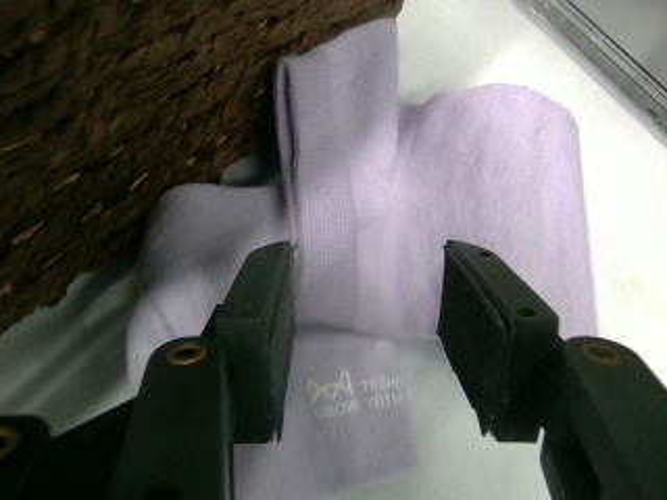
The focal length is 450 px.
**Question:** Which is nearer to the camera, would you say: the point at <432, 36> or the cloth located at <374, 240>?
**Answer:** the cloth located at <374, 240>

